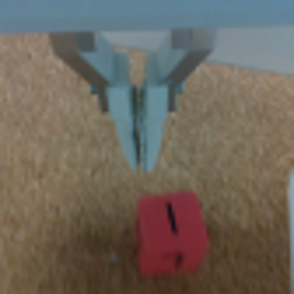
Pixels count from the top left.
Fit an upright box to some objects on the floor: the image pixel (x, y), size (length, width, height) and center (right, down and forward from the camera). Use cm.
- red cube: [173, 236]; [3.7, 3.3, 3.7]; [1.2, 5.2, 21.5] cm

